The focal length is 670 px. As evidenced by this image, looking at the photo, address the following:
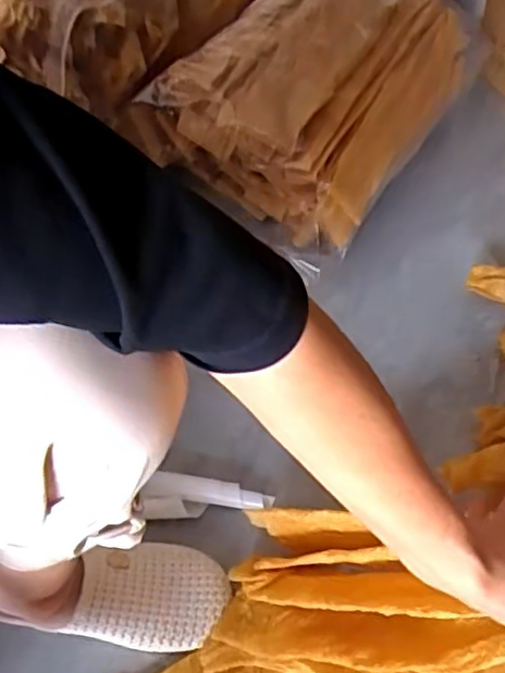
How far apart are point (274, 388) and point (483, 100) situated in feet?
2.78

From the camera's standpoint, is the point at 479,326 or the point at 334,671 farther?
the point at 479,326

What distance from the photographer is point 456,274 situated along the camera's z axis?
0.86 meters

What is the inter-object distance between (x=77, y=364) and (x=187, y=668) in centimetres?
41.9

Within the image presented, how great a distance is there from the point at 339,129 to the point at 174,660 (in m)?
0.59

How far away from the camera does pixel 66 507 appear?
359 millimetres

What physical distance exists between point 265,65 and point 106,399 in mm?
598

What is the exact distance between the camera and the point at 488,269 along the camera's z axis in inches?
31.34

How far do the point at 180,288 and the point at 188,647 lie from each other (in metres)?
0.45

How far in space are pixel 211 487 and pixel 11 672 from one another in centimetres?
25.2

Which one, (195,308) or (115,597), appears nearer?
(195,308)

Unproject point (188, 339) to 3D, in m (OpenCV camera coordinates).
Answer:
(-0.028, 0.002, 0.304)

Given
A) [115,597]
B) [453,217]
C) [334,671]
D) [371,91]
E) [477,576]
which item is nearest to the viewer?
[477,576]

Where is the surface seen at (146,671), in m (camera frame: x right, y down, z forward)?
(-0.097, 0.309, 0.621)

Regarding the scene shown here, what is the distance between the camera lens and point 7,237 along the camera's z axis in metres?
0.24

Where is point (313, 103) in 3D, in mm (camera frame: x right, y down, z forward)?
(74, -274, 797)

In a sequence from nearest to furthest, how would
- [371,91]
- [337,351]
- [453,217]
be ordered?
[337,351], [371,91], [453,217]

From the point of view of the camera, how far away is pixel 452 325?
81.6cm

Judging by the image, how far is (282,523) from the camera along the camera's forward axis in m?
0.61

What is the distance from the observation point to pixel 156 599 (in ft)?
2.04

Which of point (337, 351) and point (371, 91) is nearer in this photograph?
point (337, 351)

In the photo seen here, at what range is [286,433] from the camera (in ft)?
1.16

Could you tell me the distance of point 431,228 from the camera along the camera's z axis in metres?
0.91
